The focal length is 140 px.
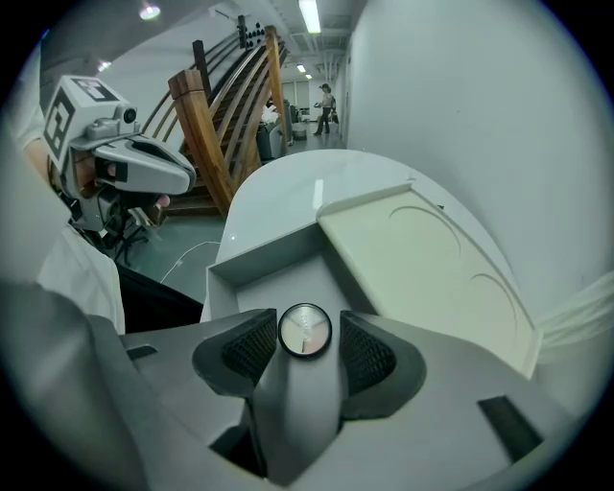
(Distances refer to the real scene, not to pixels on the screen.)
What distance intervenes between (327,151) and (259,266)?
48.5 cm

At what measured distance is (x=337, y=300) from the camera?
0.15 m

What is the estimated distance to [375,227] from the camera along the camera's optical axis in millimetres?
128

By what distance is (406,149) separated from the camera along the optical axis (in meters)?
0.58

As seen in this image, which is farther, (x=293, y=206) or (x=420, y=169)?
(x=420, y=169)

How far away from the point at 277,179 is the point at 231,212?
5.82 inches

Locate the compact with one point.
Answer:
[305, 330]

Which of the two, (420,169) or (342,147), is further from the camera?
(342,147)

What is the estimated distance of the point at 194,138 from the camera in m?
0.74

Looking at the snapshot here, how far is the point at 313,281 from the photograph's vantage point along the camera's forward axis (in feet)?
0.55

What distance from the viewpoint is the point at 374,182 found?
0.33 m

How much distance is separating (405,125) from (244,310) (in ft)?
3.19

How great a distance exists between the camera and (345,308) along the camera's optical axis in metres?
0.15

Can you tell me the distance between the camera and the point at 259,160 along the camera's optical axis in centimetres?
193.5

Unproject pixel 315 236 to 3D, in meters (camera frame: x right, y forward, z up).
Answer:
(0.008, 0.162, 0.007)

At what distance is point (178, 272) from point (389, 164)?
5.595 ft

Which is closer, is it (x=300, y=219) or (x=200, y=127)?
(x=300, y=219)

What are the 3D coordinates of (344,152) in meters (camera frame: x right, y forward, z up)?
(0.130, 0.458, 0.317)
